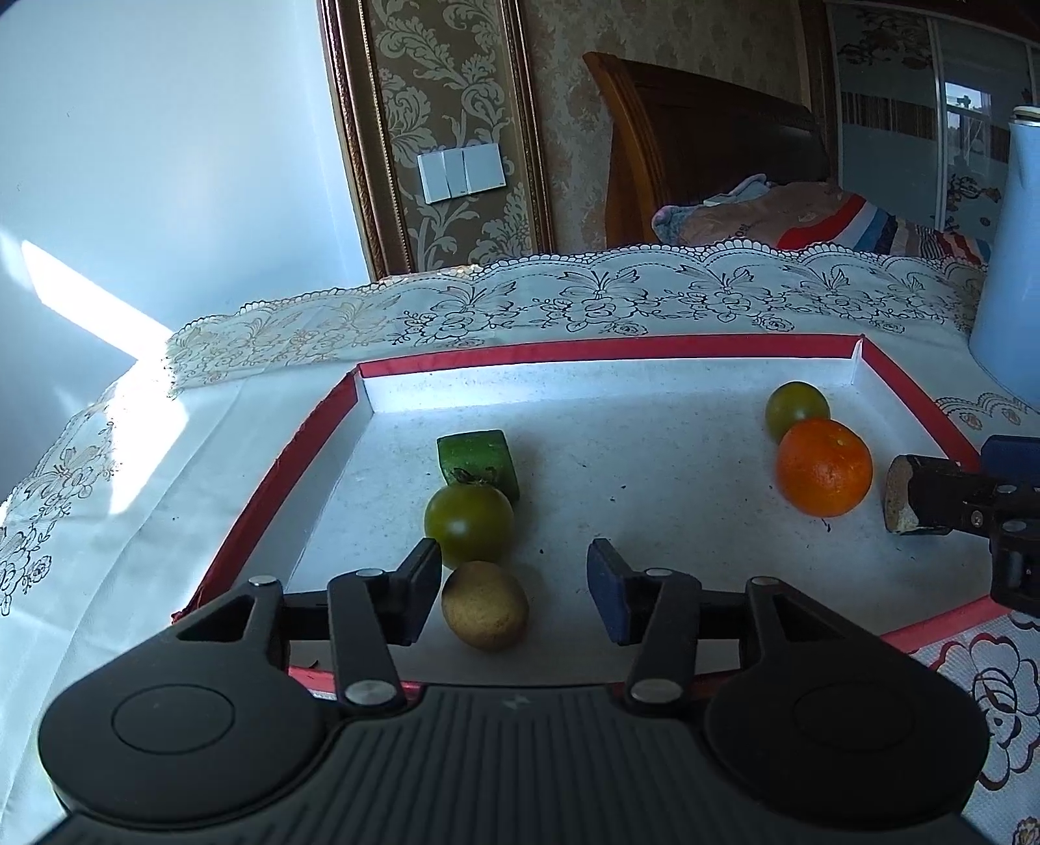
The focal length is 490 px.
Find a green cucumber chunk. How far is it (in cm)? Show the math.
Pixel: (478, 459)
Edges: (442, 473), (513, 464)
Size in the image = sqrt((513 - 442)^2 + (473 - 464)^2) = 72 px
True size ≈ 2.9 cm
Distance from the camera = focal length * true size / size in the image = 490 * 2.9 / 72 = 19.7 cm
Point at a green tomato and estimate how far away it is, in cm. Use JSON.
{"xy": [468, 524], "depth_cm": 17.0}
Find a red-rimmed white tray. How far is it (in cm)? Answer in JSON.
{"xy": [624, 348], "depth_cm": 26.1}
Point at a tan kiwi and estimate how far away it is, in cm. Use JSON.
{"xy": [485, 605], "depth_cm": 14.5}
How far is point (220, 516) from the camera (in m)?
0.228
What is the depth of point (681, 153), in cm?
102.8
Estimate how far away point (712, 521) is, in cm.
18.8
